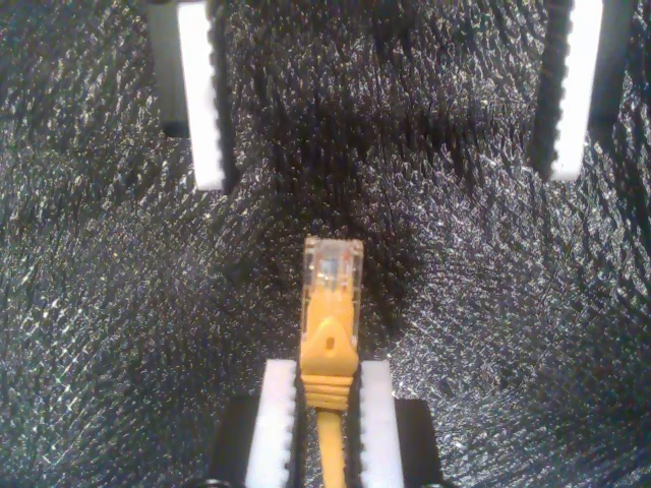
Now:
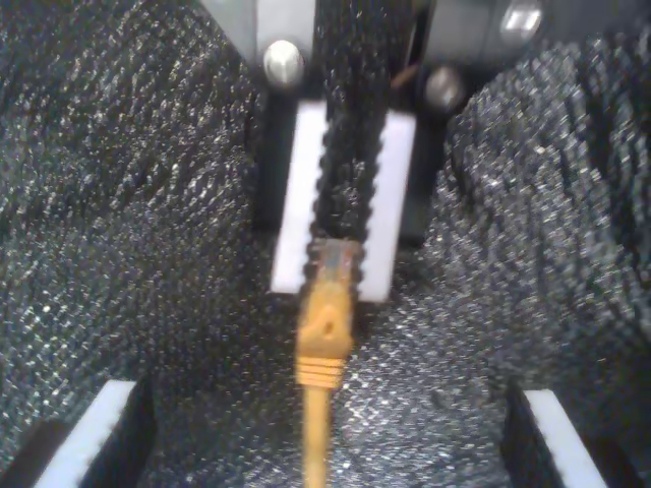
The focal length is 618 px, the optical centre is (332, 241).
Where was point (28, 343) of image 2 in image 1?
[30, 349]
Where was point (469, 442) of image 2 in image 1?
[483, 431]
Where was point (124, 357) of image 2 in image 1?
[125, 359]
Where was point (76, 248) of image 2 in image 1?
[71, 251]
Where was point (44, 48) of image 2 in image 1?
[26, 50]
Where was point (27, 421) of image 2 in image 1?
[33, 428]
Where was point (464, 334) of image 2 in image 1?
[471, 320]
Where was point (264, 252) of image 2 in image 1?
[260, 245]
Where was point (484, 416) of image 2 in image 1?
[497, 403]
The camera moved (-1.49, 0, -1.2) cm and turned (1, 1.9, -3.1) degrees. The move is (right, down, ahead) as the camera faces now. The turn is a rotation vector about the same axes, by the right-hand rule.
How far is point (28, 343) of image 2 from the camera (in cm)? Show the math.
Same point in image 1: (30, 349)
Lens distortion: small
Without the rotation = (30, 349) rotated by (-1, -1.9, 3.1) degrees = (-3, 345)
Shift in x = -3 - 28 = -31 px
Pixels from centre = -3 - 332 = -335 px
Depth = (focal length × move right - pixels from centre × move ahead) / shift = (618 × (-1.49) - (-335) × (-1.2)) / (-31) = (-920.82 - 402) / (-31) = -1322.82 / (-31) = 42.7 cm
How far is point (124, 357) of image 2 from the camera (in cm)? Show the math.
Same point in image 1: (125, 359)
Lens distortion: small
Without the rotation = (125, 359) rotated by (-1, -1.9, 3.1) degrees = (95, 360)
Shift in x = 95 - 124 = -29 px
Pixels from centre = 95 - 332 = -237 px
Depth = (focal length × move right - pixels from centre × move ahead) / shift = (618 × (-1.49) - (-237) × (-1.2)) / (-29) = (-920.82 - 284.4) / (-29) = -1205.22 / (-29) = 41.6 cm
